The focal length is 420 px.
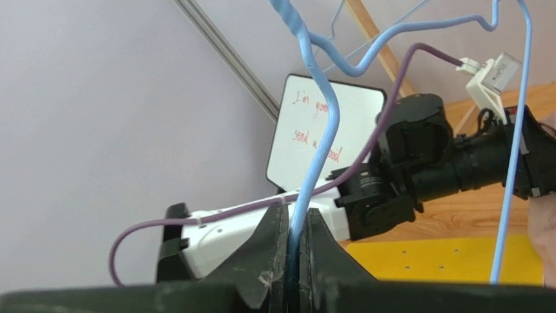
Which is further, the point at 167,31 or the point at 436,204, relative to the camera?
the point at 167,31

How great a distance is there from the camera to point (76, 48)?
2.959 ft

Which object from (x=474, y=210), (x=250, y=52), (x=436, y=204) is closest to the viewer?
(x=474, y=210)

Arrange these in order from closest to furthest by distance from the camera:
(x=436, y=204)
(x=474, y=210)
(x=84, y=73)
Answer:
(x=474, y=210) → (x=436, y=204) → (x=84, y=73)

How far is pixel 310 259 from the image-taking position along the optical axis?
3.57 inches

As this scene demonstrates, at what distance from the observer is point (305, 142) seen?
102.0 cm

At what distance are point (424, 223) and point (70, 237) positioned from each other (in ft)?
2.302

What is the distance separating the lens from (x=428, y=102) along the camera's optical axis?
1.375 feet

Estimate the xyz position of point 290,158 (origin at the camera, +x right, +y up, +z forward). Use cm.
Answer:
(3.5, -0.5, 106.9)

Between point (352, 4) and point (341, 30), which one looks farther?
point (341, 30)

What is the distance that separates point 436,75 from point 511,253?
1.646 ft

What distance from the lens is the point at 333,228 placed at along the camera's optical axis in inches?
17.45

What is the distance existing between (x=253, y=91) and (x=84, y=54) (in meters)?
0.462

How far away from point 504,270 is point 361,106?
1.390 ft

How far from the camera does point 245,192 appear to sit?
3.845 feet

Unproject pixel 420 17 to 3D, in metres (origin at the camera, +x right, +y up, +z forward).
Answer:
(0.291, 0.282, 0.834)

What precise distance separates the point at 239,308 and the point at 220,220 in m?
0.433

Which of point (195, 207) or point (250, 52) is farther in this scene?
point (250, 52)

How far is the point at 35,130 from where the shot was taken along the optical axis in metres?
0.834

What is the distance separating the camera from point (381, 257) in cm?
66.2

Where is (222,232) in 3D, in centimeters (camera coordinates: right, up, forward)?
(-5.8, -8.0, 44.1)

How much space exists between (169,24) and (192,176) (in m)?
0.384

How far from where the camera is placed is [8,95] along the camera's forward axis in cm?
80.8
